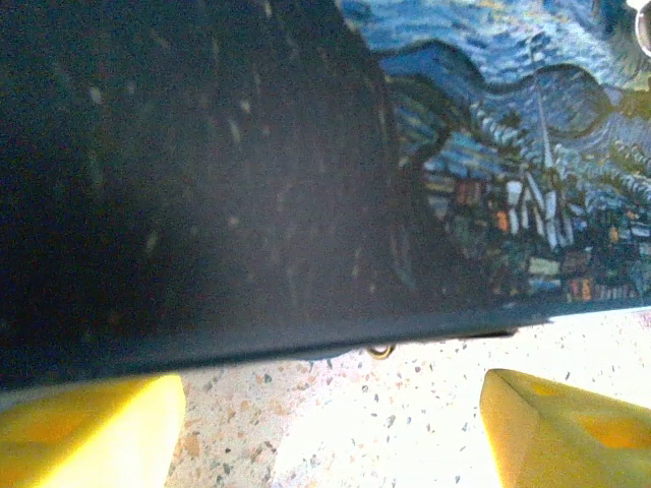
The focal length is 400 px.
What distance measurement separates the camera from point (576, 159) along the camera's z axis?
0.230 feet

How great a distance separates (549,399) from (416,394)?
0.071m

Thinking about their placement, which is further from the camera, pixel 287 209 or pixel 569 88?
pixel 569 88

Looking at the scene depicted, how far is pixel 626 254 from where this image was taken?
0.075 m

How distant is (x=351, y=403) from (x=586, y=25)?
114mm

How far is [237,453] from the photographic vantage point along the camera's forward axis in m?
0.104

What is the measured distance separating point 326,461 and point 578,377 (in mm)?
152

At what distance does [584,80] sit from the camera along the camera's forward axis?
7.7 cm

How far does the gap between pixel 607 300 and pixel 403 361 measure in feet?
0.262

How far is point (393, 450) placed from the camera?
0.130 metres

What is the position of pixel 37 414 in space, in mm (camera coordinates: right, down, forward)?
(-51, 31, 70)

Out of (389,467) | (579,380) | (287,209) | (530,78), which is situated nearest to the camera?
(287,209)

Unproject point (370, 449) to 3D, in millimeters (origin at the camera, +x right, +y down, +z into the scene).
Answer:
(14, 66, 126)

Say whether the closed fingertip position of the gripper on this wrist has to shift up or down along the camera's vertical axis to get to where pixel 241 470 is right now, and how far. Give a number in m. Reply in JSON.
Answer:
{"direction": "down", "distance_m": 0.025}

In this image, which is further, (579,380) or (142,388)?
(579,380)

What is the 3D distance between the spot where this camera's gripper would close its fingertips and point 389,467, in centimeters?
5.6

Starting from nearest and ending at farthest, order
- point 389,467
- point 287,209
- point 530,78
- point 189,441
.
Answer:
point 287,209 < point 530,78 < point 189,441 < point 389,467

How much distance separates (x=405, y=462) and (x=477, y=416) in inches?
1.58

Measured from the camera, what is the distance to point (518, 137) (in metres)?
0.061

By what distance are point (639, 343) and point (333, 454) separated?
228mm

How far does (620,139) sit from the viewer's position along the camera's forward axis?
82 millimetres

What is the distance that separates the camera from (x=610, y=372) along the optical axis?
0.711ft

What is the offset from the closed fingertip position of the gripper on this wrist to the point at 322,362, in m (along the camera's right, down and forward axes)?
(-0.002, 0.002, 0.028)

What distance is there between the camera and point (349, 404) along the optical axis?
124 mm

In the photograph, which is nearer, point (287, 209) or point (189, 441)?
point (287, 209)

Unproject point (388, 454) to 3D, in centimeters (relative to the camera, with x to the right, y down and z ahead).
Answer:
(2.1, 6.9, 12.9)

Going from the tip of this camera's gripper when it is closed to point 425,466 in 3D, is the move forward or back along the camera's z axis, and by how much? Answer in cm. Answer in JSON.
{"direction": "forward", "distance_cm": 4.4}
